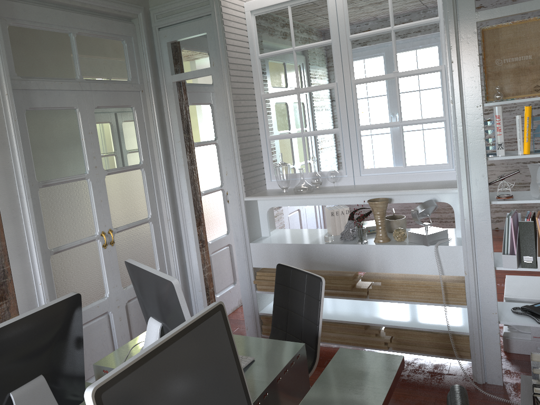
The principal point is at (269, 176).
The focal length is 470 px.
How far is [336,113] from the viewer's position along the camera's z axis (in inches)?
134

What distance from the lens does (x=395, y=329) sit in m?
3.08

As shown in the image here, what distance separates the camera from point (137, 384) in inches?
40.8

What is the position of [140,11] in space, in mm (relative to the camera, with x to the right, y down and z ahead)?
(-969, -1227, 3481)

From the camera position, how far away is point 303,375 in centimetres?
203

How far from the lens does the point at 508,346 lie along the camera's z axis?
10.3ft

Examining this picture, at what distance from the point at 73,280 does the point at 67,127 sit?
0.97 meters

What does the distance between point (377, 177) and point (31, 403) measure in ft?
8.20

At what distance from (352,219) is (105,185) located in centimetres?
172

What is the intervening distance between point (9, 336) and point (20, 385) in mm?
163

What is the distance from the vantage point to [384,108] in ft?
10.6

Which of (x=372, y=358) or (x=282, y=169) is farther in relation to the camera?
(x=282, y=169)

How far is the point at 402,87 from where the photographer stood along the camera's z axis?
3163mm

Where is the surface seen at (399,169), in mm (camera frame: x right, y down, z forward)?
(896, -47, 3230)

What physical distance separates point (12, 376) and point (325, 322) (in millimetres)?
2285

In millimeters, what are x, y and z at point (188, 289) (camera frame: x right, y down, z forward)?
(-668, 930, 3829)

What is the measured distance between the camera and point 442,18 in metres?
2.96

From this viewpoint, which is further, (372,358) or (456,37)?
(456,37)

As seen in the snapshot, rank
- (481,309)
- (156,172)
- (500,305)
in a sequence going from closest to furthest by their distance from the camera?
(481,309)
(500,305)
(156,172)

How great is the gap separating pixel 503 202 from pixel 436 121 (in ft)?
2.25

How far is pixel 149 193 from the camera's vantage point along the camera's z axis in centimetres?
356

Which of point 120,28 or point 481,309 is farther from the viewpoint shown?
point 120,28

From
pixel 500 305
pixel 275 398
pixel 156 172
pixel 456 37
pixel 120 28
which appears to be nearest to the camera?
pixel 275 398
